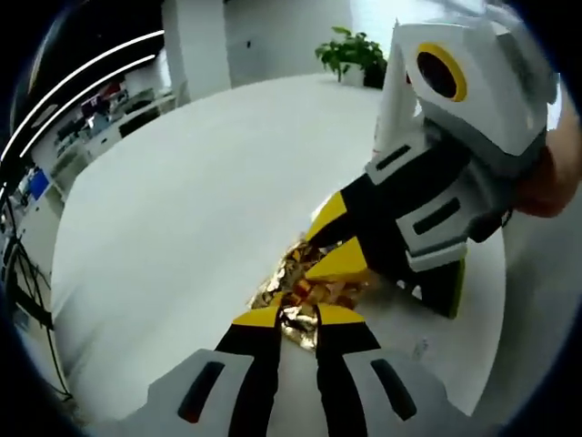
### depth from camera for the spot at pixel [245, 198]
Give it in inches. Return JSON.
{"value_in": 8.1}

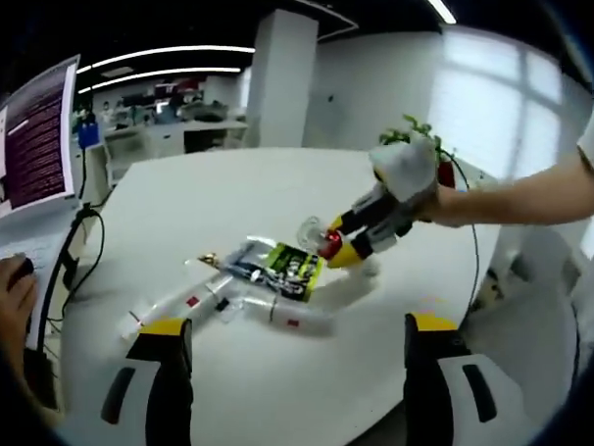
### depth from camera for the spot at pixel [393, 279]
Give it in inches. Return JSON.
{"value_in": 14.3}

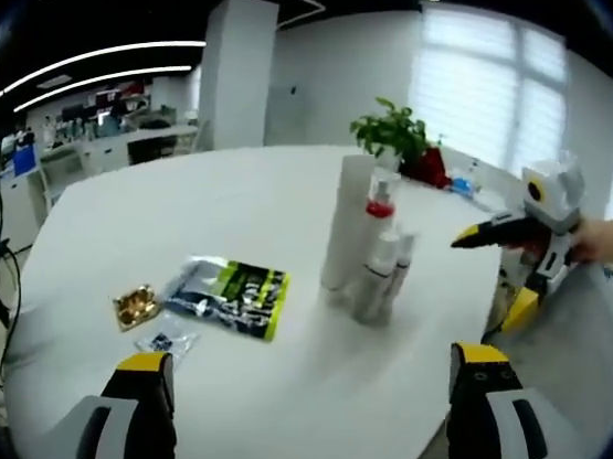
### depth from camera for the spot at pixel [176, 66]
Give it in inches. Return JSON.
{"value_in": 149.0}

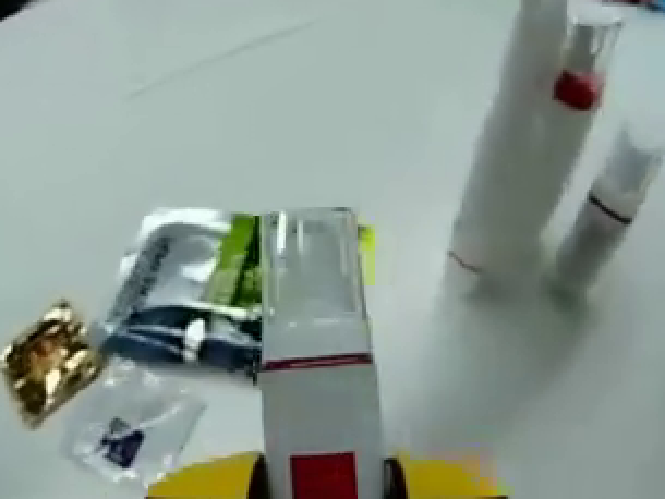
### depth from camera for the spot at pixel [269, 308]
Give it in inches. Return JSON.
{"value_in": 4.6}

